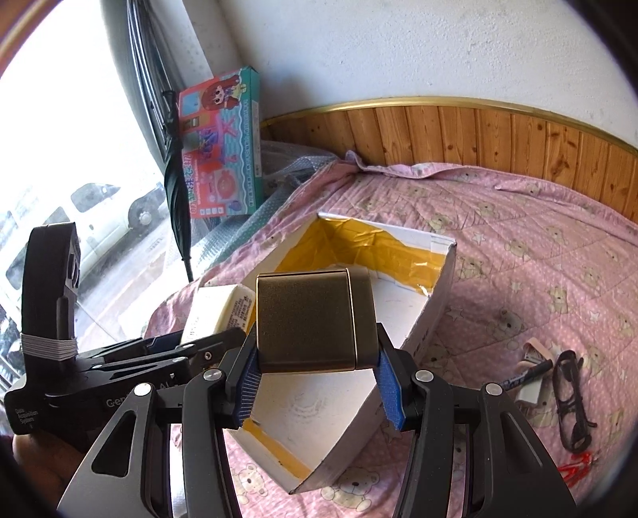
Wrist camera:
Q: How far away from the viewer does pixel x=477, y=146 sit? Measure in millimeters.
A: 450
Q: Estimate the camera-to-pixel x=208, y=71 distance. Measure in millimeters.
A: 610
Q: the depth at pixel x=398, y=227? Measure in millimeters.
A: 305
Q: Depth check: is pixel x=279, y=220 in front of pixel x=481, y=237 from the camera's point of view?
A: no
